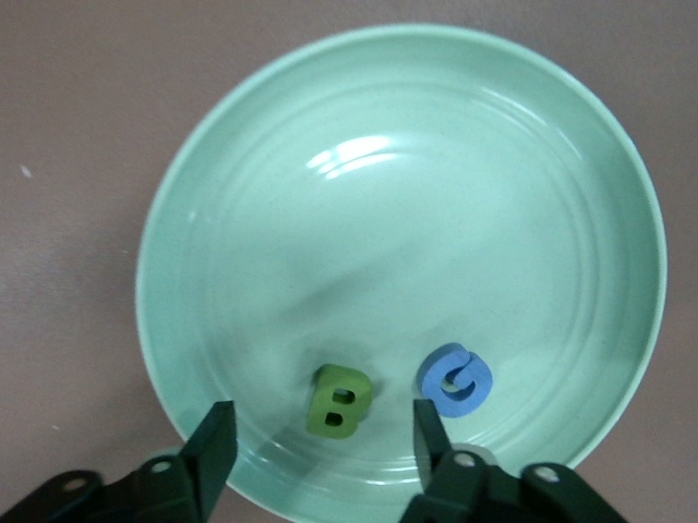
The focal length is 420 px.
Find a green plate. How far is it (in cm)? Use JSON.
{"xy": [408, 190], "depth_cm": 16.7}
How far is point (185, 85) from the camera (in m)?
0.157
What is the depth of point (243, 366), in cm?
17.7
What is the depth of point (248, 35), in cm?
15.5
